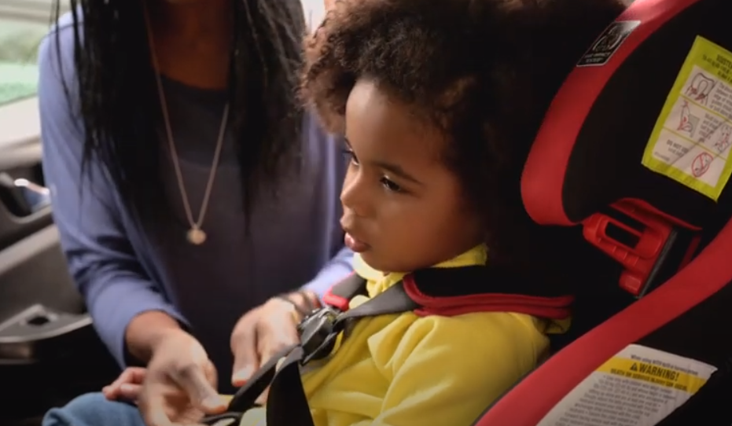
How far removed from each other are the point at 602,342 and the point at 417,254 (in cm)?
17

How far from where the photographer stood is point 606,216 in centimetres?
58

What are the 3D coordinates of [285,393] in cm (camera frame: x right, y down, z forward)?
(-7, 16, 65)

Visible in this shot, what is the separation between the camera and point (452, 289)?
25.2 inches

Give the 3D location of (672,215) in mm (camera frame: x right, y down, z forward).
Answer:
(236, 2, 576)

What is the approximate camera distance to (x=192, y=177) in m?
0.93

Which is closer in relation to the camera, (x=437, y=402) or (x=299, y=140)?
(x=437, y=402)

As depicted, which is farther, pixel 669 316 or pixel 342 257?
pixel 342 257

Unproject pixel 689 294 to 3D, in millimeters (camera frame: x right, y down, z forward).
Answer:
(249, 63, 575)

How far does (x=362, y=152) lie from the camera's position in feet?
2.08

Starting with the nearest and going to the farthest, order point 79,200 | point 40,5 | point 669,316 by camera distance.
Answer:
point 669,316 < point 79,200 < point 40,5

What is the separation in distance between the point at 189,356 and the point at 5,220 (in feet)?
1.86

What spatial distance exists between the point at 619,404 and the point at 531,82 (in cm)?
26

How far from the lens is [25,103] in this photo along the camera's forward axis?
1.20 metres

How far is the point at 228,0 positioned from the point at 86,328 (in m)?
0.54

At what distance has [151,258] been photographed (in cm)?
94

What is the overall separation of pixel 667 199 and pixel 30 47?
1.00 metres

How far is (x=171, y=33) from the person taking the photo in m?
0.94

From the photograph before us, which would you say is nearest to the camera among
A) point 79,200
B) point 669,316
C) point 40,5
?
point 669,316

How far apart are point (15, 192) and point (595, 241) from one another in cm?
98

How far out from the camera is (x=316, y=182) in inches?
38.2

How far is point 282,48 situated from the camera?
90cm

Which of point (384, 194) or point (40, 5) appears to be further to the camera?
point (40, 5)
